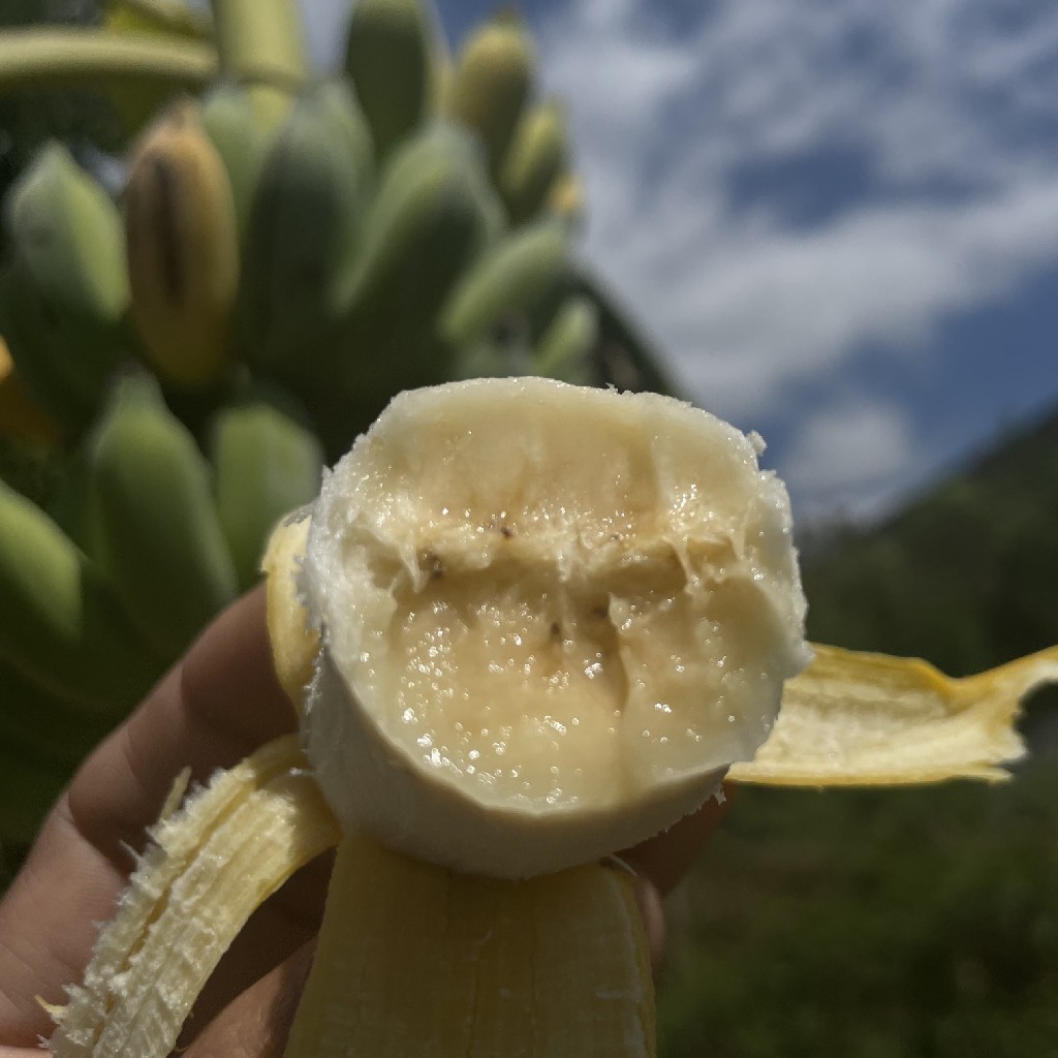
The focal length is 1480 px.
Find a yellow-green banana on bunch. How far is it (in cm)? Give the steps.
Pixel: (305, 239)
Endpoints: (283, 379), (333, 85)
Size in pixels = √((333 − 283)² + (379 − 85)²) = 298 px
Physical size ≈ 10.0 cm
Distance from the camera = focal length × physical size / size in pixels = 1480 × 10.0 / 298 = 49.7 cm
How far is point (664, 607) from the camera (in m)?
0.281
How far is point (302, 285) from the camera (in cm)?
49.6
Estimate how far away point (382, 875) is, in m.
0.292
